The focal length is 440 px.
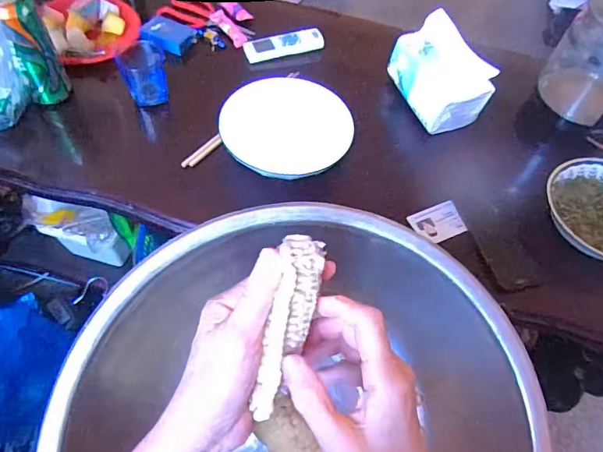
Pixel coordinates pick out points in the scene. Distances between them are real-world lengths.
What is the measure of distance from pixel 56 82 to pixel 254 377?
62.3cm

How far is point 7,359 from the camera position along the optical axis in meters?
0.75

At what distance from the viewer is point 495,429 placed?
0.37 m

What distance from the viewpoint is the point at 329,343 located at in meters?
0.32

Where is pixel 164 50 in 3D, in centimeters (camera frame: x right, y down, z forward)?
(-24.8, -31.9, 79.1)

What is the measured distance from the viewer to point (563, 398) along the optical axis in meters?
0.71

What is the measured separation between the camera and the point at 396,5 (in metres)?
2.10

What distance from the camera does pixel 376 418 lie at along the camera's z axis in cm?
26.3

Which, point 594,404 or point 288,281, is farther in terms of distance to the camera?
point 594,404

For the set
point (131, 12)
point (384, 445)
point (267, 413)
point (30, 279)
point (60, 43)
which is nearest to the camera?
point (384, 445)

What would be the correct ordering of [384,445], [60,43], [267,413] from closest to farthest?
[384,445], [267,413], [60,43]

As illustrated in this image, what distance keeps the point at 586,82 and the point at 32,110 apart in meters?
0.91

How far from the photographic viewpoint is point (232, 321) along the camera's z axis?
0.28 m

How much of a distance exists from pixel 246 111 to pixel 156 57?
0.18 metres

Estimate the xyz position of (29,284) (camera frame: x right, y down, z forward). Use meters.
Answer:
(-0.604, 0.129, 0.968)

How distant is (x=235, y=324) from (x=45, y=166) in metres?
0.66

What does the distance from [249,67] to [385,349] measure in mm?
668

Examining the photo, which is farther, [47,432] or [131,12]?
[131,12]

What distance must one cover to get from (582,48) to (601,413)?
2.379 ft

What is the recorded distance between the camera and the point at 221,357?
269 mm

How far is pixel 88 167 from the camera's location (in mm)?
831

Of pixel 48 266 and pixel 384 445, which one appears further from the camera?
pixel 48 266

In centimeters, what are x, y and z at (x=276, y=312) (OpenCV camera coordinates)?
(-1.6, 5.6, 28.5)
